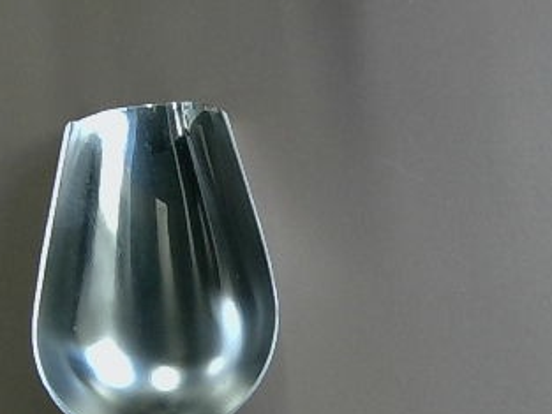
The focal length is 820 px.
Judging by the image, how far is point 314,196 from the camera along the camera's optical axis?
1.188 feet

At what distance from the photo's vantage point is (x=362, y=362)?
0.354m

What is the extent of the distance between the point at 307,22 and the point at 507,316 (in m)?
0.158

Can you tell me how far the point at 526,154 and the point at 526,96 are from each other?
2.6 cm

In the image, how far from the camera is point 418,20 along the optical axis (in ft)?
1.205

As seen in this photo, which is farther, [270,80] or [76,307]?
[270,80]

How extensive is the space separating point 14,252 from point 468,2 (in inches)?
9.14

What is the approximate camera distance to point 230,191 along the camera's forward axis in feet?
1.129

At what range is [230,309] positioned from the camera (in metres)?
0.336

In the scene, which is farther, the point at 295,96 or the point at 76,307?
the point at 295,96

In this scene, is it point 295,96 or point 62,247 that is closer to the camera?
point 62,247

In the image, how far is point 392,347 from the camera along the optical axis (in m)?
0.354

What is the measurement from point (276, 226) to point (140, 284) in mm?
65

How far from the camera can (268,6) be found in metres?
0.371

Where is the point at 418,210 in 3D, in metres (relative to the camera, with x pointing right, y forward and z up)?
(0.063, 0.359, -0.002)

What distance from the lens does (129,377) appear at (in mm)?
331

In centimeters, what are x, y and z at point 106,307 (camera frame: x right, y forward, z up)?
(-7.0, 33.9, -4.2)

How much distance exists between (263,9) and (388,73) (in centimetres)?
6.4

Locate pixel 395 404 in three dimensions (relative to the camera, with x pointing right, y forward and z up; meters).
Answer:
(0.052, 0.352, -0.086)

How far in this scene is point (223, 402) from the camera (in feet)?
1.054

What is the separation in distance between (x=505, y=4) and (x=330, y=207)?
0.120 metres
